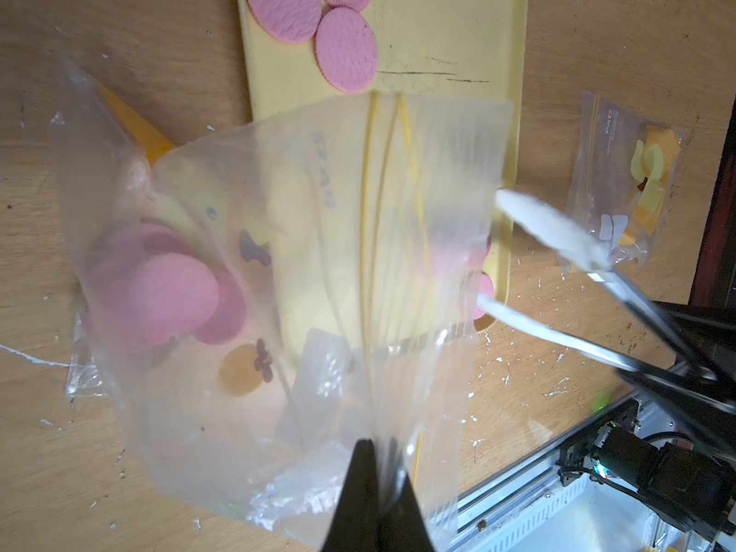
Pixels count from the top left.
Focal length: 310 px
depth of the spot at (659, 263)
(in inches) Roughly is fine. 19in.
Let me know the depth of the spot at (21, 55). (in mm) 142mm.
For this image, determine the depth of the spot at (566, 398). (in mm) 433mm.
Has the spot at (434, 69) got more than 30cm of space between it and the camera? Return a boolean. False
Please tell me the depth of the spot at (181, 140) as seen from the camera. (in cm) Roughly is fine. 17cm.
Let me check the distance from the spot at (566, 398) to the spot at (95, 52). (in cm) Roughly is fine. 57cm.
